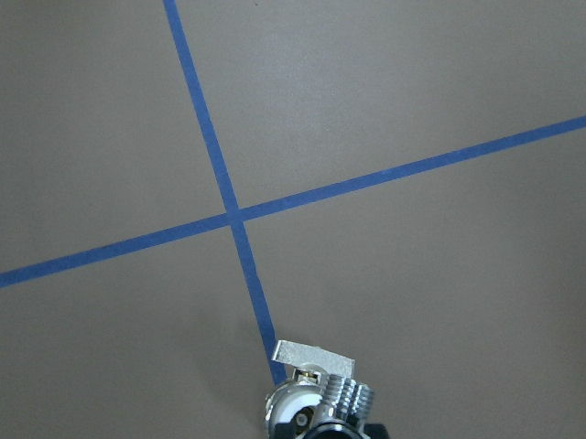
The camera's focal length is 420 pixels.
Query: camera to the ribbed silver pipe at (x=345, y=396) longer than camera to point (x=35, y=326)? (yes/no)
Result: no
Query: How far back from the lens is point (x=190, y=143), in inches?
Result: ~13.1 inches
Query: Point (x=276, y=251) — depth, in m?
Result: ~0.313 metres
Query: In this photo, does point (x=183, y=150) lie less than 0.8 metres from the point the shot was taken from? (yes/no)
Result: yes
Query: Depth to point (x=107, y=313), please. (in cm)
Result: ~29.1 centimetres
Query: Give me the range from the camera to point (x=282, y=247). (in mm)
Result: ~314 millimetres
